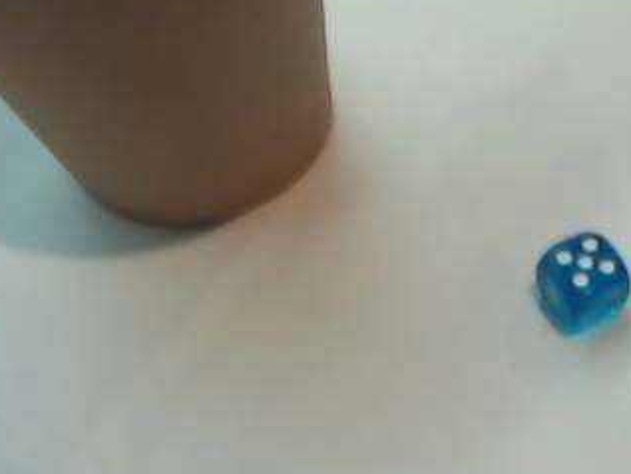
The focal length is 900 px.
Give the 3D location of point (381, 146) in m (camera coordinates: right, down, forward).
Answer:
(0.013, -0.018, 0.174)

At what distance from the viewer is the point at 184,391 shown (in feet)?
0.50

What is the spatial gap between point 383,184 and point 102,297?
5.4 cm

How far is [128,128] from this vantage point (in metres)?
0.14

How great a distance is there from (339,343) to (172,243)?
3.9cm

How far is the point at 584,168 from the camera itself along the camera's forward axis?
16.3 centimetres

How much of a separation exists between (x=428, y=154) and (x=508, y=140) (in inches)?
0.61

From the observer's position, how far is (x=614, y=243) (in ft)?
0.50

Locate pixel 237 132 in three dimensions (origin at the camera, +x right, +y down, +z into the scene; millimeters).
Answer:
(-13, -17, 151)

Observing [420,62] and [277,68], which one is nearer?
[277,68]

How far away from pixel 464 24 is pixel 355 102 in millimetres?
30

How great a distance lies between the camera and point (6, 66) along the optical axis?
0.442 feet

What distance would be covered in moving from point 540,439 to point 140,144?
78mm

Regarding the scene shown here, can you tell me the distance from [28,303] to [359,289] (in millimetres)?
59

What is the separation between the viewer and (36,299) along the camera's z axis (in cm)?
16.7

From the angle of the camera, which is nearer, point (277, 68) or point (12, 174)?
point (277, 68)

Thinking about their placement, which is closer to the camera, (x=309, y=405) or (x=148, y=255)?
(x=309, y=405)

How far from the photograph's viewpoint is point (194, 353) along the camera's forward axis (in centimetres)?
15.6

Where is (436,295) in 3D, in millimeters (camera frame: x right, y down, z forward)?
(21, 10, 153)

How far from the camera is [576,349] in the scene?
143mm

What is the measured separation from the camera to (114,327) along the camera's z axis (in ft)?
0.53
